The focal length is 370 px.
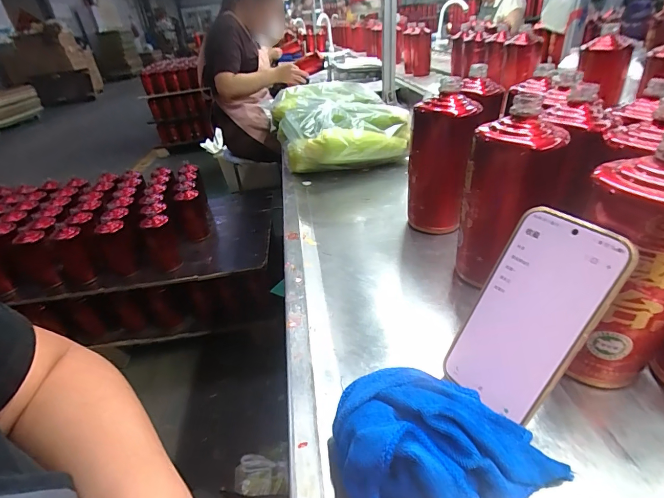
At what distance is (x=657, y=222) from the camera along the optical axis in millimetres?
216

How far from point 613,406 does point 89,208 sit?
1.317 meters

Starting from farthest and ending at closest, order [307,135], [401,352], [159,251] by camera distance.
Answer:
[159,251] → [307,135] → [401,352]

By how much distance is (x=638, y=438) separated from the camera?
0.265 meters

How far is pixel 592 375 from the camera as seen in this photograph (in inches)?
11.56

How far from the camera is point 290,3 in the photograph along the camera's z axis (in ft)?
6.874

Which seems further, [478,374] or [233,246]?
[233,246]

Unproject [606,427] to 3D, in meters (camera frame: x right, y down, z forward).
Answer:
(0.203, 0.132, 0.272)

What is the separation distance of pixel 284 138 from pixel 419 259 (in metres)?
0.392

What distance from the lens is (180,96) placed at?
2.349 metres

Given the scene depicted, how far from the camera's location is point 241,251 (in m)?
1.282

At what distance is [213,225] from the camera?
1395 mm

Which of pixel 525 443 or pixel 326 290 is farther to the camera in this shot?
pixel 326 290

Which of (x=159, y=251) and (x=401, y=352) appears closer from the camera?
(x=401, y=352)

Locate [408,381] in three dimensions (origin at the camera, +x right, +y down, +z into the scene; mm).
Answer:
(55, 95, 264)

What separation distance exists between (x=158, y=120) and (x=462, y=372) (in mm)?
2707

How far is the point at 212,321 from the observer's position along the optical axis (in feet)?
3.989

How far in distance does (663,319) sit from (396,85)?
119.2 centimetres

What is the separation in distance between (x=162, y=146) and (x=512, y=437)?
9.364 feet

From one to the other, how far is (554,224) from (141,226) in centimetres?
107.5

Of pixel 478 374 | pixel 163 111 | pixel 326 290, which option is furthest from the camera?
pixel 163 111

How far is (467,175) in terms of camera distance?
1.206 ft

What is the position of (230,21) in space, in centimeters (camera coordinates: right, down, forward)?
(-32.9, -73.8, 119.2)
